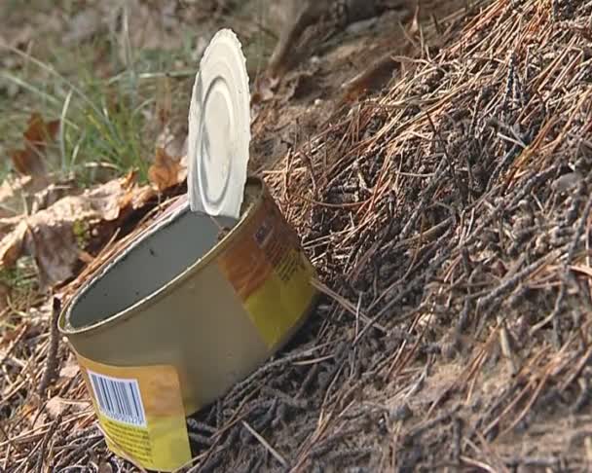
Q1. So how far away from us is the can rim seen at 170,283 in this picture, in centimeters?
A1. 50.7 cm

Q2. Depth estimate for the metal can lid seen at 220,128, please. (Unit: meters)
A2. 0.565 m

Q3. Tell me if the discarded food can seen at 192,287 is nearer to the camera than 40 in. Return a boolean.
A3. true

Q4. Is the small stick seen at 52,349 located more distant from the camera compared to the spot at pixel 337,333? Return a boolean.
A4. true

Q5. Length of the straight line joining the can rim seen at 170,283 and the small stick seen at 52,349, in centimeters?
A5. 12.8 cm

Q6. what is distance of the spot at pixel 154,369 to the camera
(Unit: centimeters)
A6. 51.6 cm

